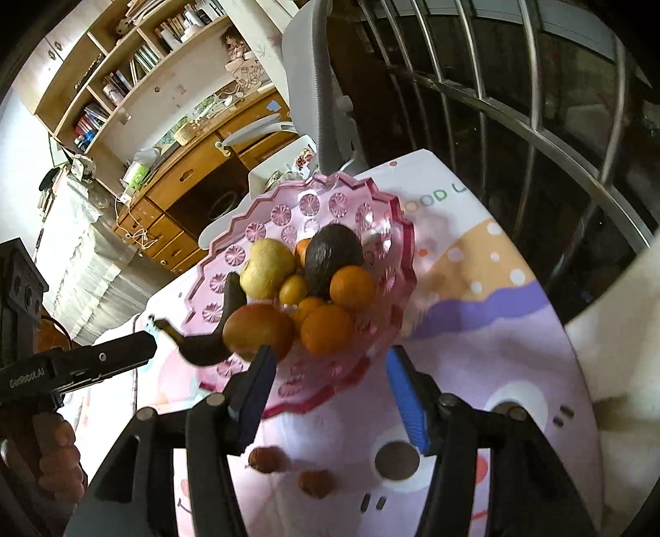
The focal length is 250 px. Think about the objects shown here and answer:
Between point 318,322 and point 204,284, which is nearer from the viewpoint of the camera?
point 318,322

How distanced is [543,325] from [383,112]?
732mm

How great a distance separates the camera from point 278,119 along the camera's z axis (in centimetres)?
74.2

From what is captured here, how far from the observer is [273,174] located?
0.810 meters

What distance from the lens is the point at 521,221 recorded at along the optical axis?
350mm

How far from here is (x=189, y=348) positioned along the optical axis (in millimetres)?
200

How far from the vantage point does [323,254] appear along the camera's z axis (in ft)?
0.776

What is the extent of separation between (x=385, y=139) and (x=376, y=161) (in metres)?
0.090

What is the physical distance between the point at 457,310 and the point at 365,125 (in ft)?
2.208

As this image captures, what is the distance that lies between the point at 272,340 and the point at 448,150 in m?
0.571

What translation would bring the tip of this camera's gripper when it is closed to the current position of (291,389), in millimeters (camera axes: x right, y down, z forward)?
(-34, 51, 67)

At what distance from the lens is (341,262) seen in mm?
234

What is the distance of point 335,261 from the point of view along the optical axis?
234 mm

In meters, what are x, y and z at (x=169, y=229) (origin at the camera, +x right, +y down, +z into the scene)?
(-0.876, -0.301, 1.149)

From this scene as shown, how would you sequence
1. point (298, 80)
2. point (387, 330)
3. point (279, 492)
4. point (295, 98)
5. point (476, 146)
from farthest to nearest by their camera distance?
point (295, 98), point (298, 80), point (476, 146), point (279, 492), point (387, 330)

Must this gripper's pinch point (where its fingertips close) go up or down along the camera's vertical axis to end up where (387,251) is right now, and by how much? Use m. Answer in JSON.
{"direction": "up", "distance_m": 0.067}

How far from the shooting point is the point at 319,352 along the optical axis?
0.202 m

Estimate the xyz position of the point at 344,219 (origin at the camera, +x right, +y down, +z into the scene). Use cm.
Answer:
(1.6, -7.7, 29.0)

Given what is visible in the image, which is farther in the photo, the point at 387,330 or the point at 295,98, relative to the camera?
the point at 295,98

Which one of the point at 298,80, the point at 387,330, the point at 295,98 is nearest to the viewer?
the point at 387,330

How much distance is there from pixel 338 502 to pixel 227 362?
0.188 meters

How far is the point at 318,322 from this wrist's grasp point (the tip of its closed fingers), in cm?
7.3

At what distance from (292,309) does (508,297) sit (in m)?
0.230

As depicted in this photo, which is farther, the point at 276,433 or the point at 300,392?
the point at 276,433

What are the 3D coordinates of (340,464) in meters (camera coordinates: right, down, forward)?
(0.009, 0.170, 0.196)

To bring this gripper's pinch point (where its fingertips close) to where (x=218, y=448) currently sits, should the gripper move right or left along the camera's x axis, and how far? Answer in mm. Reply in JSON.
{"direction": "left", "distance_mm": 34}

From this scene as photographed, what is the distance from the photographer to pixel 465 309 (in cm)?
21.8
